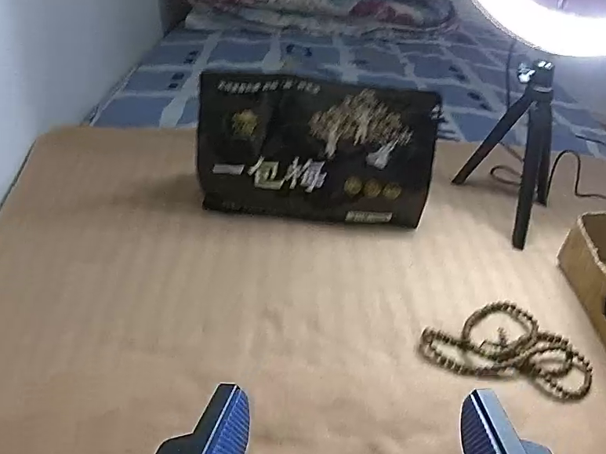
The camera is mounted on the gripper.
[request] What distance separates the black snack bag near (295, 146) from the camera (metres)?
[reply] The black snack bag near (295, 146) sits about 0.461 m away.
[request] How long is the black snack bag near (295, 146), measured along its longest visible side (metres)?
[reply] Looks like 0.235 m.
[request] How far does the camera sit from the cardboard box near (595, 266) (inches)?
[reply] 16.3 in.
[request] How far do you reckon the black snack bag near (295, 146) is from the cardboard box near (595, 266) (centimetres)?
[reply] Somewhere around 31.2 cm.
